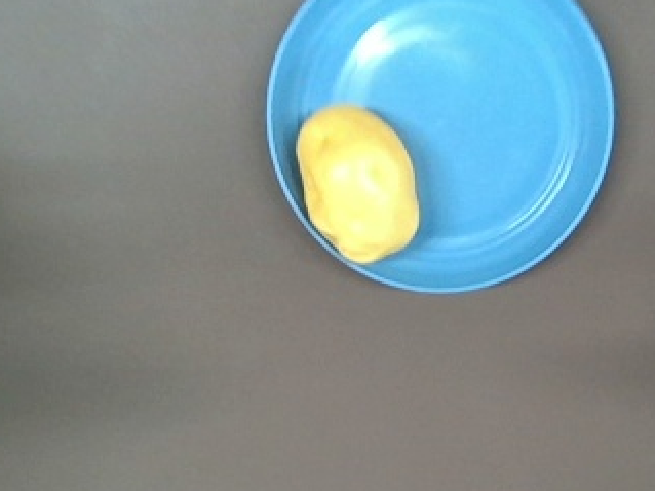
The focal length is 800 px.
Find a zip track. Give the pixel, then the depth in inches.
No zip track in view, so I can't say.
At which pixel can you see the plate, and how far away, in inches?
[514, 58], 18.0 inches
